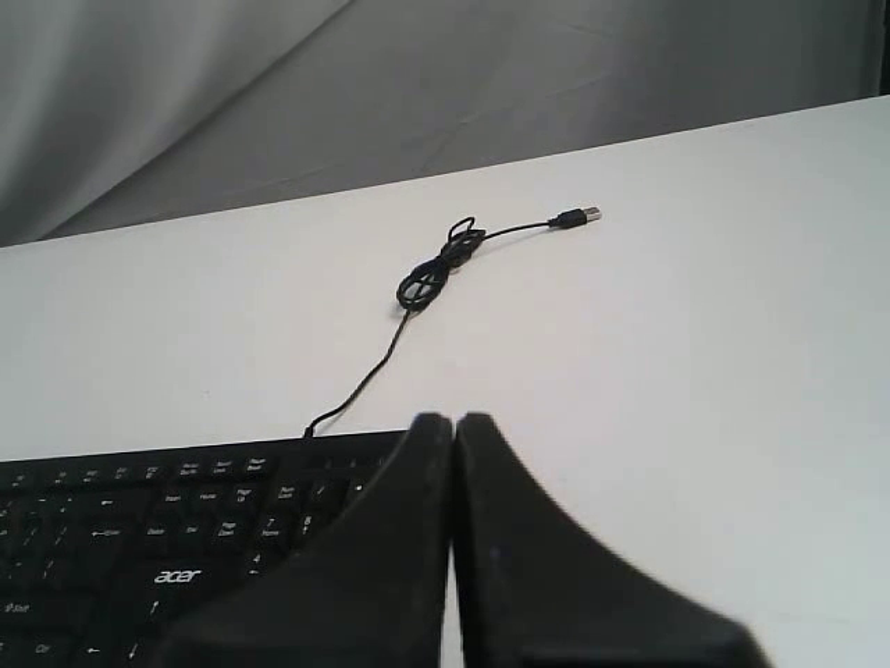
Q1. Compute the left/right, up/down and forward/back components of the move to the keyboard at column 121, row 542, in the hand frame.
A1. Left: 0.155 m, down: 0.149 m, forward: 0.173 m

